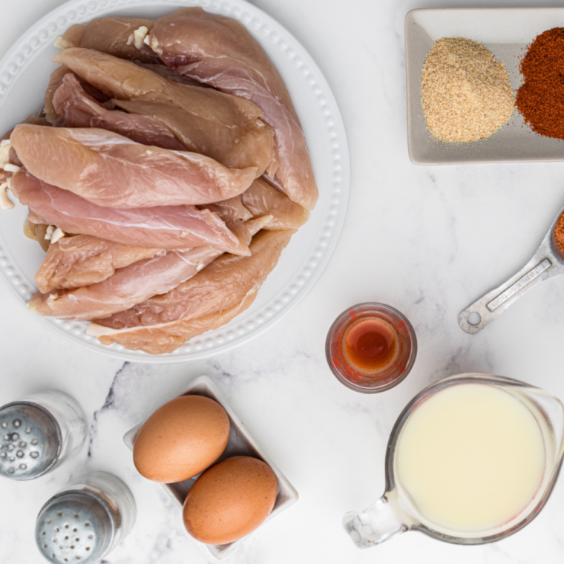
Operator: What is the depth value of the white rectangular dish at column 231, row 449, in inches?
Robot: Measured from the camera, the white rectangular dish at column 231, row 449 is 16.2in away.
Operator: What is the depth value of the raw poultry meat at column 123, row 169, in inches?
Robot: Measured from the camera, the raw poultry meat at column 123, row 169 is 13.9in away.
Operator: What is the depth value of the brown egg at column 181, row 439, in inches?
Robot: Measured from the camera, the brown egg at column 181, row 439 is 14.9in away.
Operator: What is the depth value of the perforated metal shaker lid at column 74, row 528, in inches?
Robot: Measured from the camera, the perforated metal shaker lid at column 74, row 528 is 15.2in away.
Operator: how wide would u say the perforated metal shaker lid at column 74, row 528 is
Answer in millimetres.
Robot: The perforated metal shaker lid at column 74, row 528 is approximately 43mm in width.
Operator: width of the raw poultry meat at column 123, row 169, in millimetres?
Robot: From the image, the width of the raw poultry meat at column 123, row 169 is estimated at 34mm.
